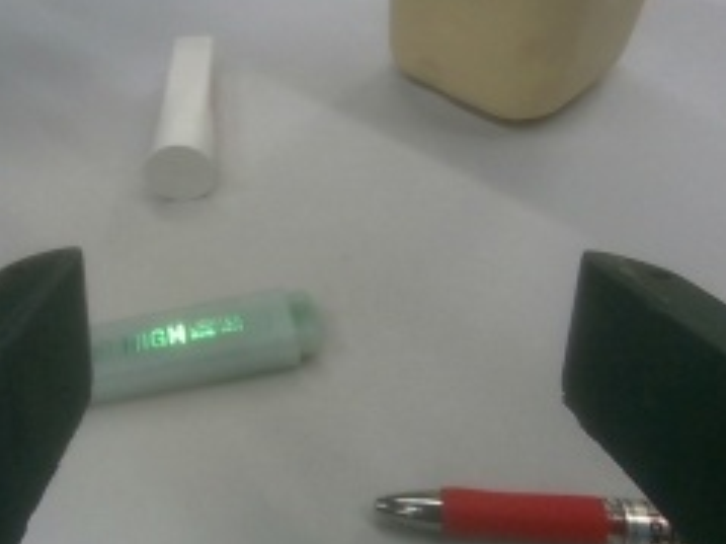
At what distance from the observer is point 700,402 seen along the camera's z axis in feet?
0.263

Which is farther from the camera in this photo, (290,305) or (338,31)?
(338,31)

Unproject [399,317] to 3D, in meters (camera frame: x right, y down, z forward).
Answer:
(0.011, 0.014, 0.217)

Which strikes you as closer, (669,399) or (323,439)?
(669,399)

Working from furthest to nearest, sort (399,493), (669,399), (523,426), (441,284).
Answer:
(441,284), (523,426), (399,493), (669,399)

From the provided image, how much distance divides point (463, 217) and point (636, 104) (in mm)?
104

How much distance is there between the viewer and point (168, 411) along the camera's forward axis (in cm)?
19.1

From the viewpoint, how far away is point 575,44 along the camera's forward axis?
0.251 meters

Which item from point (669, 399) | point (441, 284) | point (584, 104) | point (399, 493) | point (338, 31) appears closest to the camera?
point (669, 399)

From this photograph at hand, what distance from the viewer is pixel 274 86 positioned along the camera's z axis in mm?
298

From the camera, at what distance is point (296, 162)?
0.867ft

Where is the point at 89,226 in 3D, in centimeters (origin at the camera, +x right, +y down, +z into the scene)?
(-10.3, -1.7, 23.8)

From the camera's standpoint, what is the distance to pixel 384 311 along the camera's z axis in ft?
0.717

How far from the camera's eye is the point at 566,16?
23.9cm

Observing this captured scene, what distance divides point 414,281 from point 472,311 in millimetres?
21

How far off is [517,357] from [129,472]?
119 mm

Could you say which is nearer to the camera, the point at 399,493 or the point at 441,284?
the point at 399,493

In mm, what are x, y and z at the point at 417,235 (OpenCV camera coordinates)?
(19, -13, 240)

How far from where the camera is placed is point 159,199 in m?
0.249

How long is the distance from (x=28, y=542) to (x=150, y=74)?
0.217 meters

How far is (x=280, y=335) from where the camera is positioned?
0.193 meters

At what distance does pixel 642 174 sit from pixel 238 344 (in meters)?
0.169
